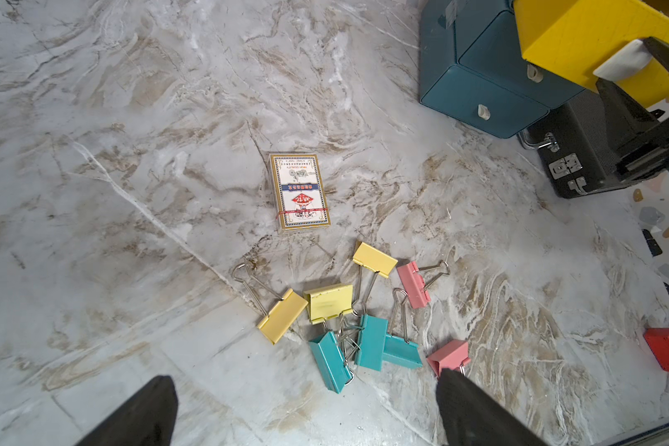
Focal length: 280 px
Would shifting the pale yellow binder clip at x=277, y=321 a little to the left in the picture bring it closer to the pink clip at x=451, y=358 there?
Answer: no
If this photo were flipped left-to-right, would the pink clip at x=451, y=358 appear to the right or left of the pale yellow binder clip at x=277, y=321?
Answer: left
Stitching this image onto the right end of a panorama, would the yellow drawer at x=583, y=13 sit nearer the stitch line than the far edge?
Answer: no
